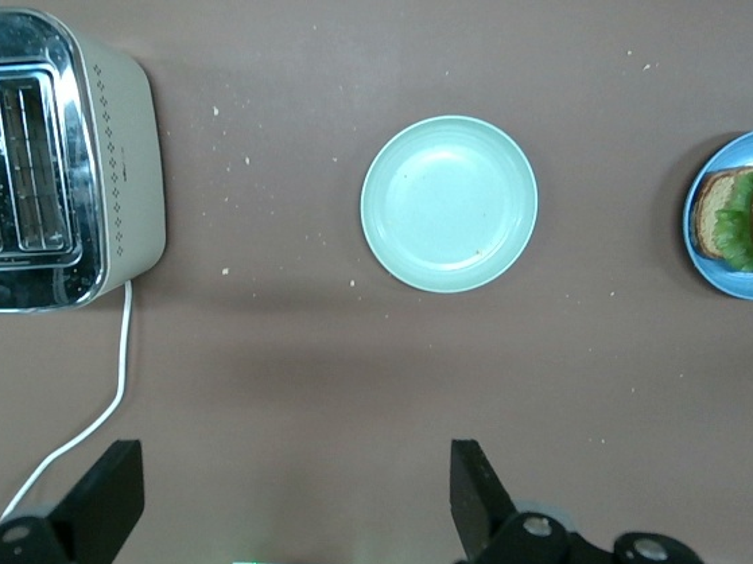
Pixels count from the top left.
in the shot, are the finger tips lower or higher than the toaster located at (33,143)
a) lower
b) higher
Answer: a
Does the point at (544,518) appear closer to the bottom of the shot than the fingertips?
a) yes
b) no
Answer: a
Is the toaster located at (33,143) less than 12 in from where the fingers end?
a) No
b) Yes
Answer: a
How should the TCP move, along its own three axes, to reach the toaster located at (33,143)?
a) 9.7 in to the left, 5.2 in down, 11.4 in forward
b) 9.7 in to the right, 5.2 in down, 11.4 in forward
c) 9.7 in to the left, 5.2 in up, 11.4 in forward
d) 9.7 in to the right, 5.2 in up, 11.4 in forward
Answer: c
